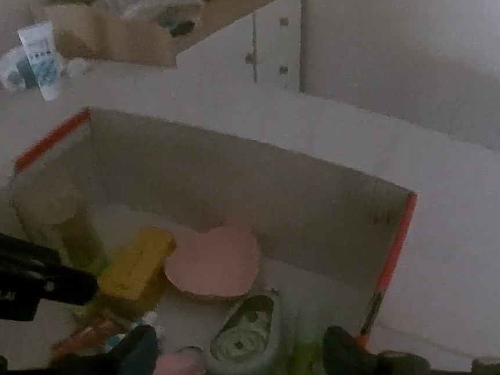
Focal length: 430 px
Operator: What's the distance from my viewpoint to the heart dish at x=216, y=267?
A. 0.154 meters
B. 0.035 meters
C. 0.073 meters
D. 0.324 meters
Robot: D. 0.324 meters
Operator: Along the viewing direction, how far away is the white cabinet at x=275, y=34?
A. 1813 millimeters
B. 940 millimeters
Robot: B. 940 millimeters
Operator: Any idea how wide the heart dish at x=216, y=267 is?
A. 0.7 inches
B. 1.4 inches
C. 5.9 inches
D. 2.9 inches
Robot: D. 2.9 inches
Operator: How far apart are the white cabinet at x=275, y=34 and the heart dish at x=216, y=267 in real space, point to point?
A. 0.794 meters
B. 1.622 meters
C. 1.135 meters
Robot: A. 0.794 meters
